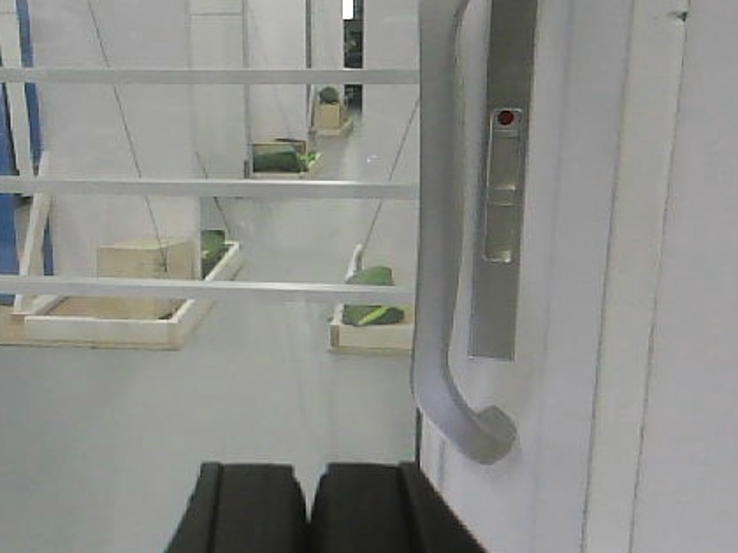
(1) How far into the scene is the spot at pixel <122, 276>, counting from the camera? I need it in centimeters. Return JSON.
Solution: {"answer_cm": 57}
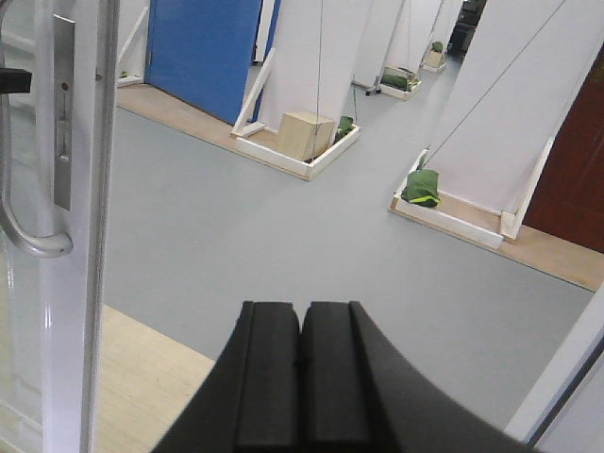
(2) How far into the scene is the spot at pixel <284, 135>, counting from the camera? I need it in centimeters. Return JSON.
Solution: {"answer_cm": 290}
